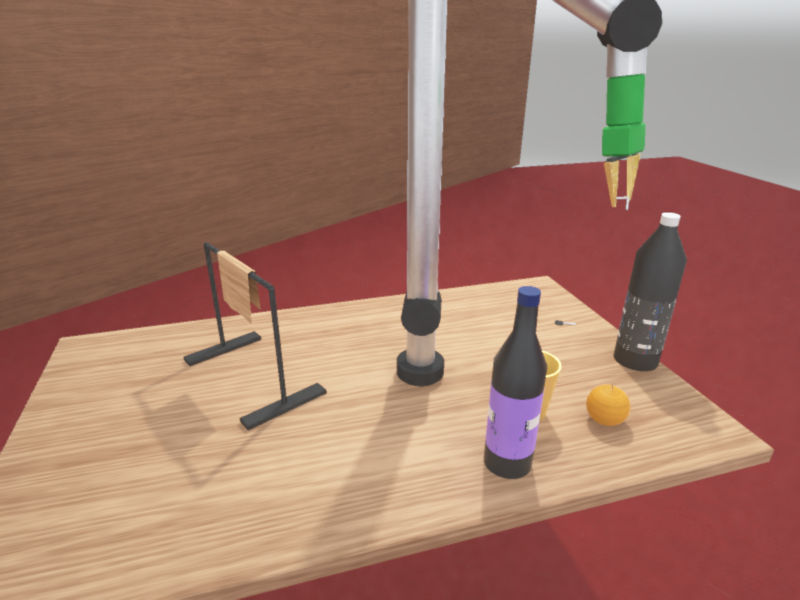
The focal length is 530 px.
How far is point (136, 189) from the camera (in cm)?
289.5
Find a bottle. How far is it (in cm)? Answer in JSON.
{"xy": [516, 393], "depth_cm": 74.0}
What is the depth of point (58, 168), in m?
2.589
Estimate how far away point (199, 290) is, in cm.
303.3
